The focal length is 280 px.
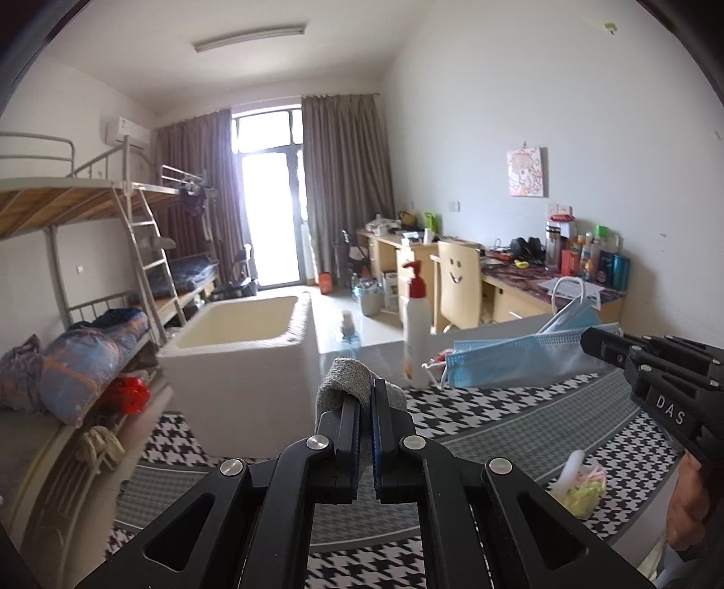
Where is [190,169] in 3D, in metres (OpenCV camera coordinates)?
(-2.325, -1.952, 2.818)

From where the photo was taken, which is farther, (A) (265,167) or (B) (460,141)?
(A) (265,167)

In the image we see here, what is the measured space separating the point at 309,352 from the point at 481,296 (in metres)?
0.991

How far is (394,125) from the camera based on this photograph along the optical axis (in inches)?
115.81

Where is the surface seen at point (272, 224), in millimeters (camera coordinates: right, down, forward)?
(-1246, -1236, 3521)

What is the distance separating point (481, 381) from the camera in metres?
0.217

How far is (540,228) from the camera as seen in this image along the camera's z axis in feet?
4.238

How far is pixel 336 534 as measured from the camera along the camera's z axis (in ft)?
0.680

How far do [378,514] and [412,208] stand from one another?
127.63 inches

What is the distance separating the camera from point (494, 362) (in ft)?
0.697

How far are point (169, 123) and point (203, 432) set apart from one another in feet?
14.449

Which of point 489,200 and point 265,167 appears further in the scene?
point 265,167

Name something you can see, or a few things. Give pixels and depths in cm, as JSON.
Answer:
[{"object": "blue face mask", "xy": [520, 357], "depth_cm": 19.7}, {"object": "white foam box", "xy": [235, 357], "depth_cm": 24.6}]

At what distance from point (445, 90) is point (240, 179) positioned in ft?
8.955

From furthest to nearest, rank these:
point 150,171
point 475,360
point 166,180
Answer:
point 150,171
point 166,180
point 475,360

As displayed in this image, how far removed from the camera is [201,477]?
26.2cm

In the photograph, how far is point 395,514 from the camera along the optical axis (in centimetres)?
22.7

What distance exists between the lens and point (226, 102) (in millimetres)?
2618
